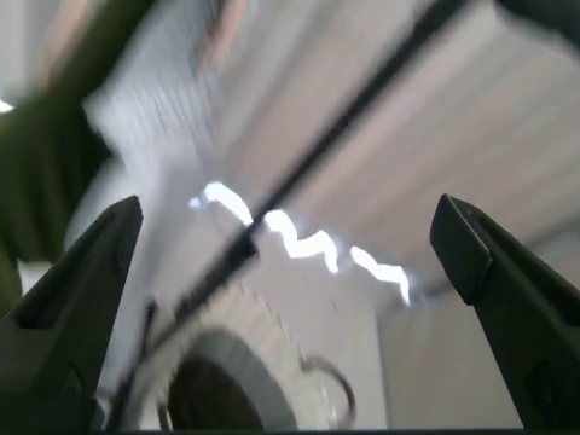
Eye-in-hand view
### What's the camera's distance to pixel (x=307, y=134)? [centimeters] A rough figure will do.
116

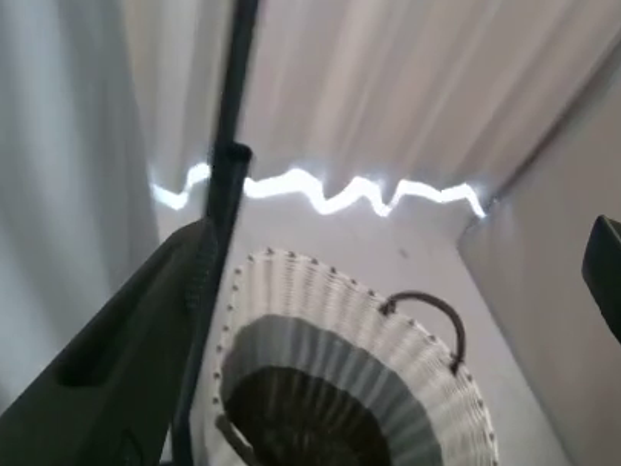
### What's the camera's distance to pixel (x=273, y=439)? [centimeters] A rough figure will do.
103

